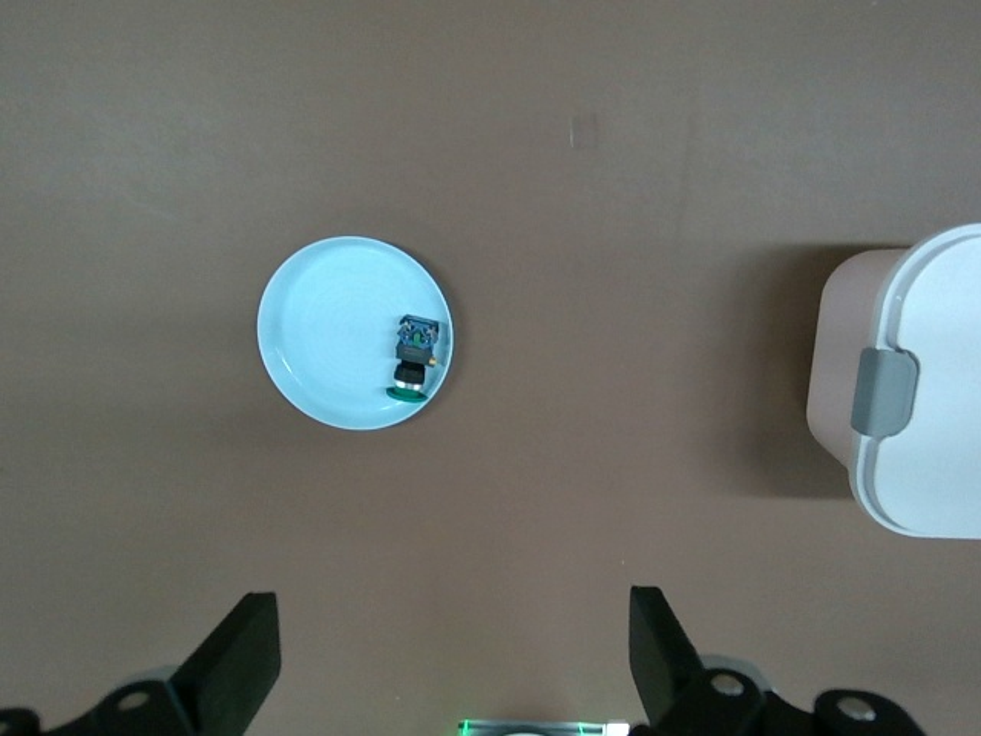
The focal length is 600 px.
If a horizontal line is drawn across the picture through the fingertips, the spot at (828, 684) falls below it.
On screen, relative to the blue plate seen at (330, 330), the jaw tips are lower.
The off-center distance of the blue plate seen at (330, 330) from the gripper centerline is 5.9 inches to the left.
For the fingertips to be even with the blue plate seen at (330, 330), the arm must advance 16.4 inches.
